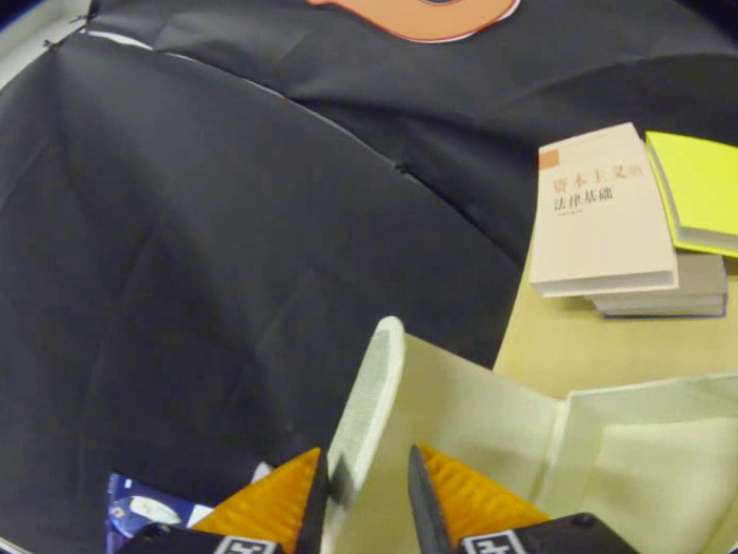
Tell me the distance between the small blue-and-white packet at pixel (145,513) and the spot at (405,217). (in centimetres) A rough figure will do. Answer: 101
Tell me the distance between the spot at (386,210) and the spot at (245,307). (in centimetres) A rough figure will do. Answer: 38
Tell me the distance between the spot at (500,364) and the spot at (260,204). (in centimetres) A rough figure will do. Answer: 55
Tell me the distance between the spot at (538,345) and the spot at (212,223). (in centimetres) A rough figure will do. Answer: 63
